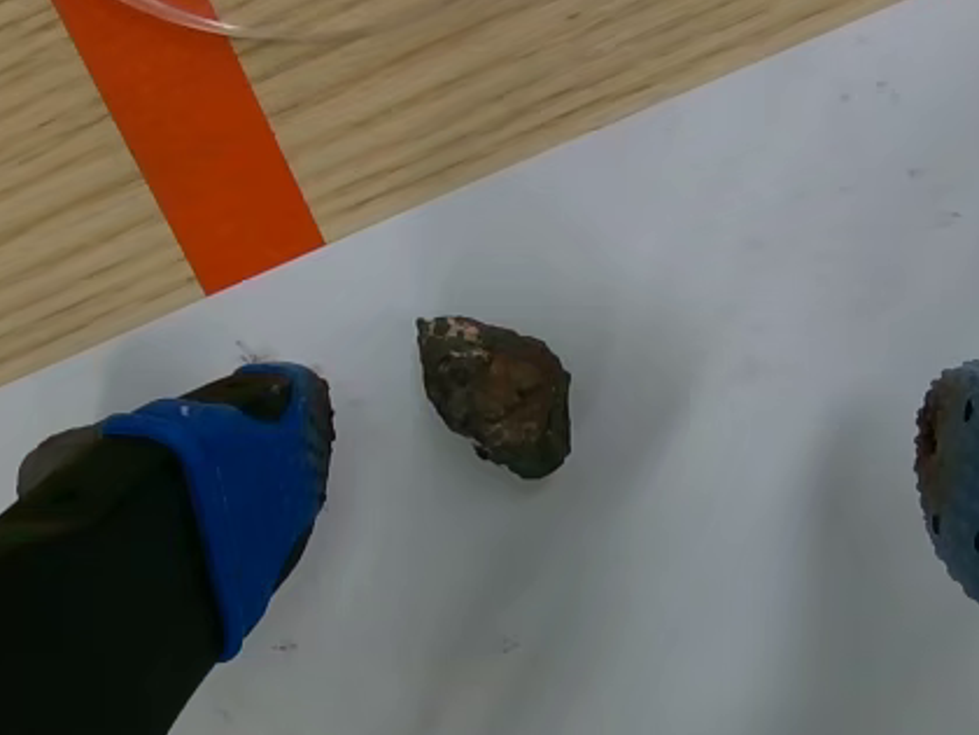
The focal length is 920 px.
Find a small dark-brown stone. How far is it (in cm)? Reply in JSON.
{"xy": [497, 395], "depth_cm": 12.5}
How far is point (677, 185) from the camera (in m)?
0.138
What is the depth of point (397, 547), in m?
0.154
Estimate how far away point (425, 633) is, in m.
0.159
